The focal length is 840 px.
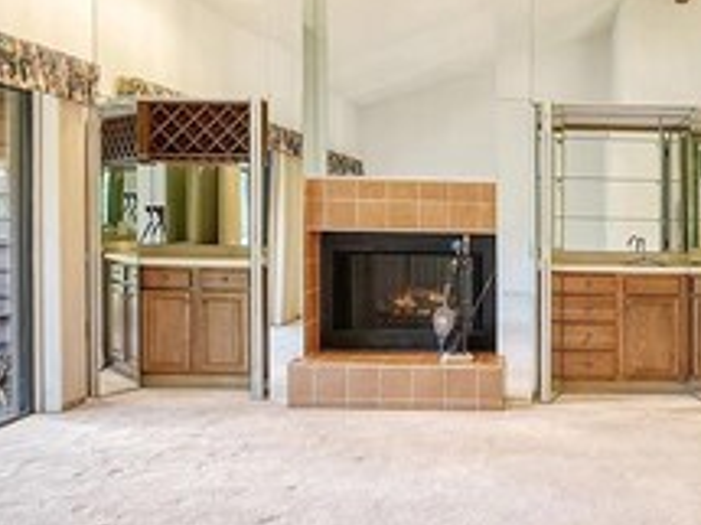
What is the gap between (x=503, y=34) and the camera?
18.9 ft

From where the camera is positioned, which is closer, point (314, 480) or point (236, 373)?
point (314, 480)

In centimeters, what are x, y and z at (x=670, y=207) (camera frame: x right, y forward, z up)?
(250, 625, 42)

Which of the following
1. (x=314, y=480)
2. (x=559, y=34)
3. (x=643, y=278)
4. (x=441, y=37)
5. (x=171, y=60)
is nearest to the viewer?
(x=314, y=480)

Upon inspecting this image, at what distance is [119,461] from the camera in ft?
16.1

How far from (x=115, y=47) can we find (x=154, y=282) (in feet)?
5.51

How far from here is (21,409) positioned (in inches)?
241

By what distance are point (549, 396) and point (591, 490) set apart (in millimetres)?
1900

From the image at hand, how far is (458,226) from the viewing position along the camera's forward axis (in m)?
5.82

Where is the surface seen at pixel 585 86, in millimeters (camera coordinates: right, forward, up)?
(3118, 10779, 2352)

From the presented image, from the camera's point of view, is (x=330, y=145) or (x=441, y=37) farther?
(x=441, y=37)

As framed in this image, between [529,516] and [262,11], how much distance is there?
4088 mm

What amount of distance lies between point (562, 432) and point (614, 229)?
13.2ft

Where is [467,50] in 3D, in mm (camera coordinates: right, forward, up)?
(1130, 7916, 2018)

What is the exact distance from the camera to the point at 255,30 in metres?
6.29

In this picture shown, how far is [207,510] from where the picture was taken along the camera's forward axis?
158 inches

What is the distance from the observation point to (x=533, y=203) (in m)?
5.68

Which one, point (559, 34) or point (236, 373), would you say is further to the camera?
point (559, 34)

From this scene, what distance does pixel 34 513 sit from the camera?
416 centimetres

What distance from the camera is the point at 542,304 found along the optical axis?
18.7 ft

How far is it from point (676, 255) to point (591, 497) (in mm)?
2688

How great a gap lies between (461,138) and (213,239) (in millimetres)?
1931

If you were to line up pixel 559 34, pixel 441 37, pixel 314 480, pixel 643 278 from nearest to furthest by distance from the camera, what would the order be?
pixel 314 480, pixel 643 278, pixel 441 37, pixel 559 34
